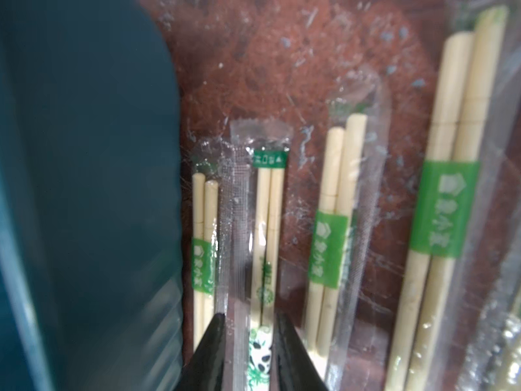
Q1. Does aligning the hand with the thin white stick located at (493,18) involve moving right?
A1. yes

